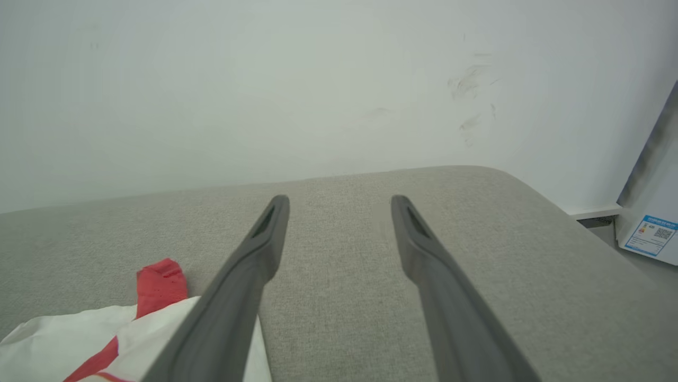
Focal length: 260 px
point (164, 188) range from camera = 61.5 centimetres
nearer to lens (point (597, 188) / point (347, 53)) = point (347, 53)
point (612, 98) z distance from camera = 57.3 centimetres
point (495, 78) behind point (546, 255) (depth) = 27.5 centimetres
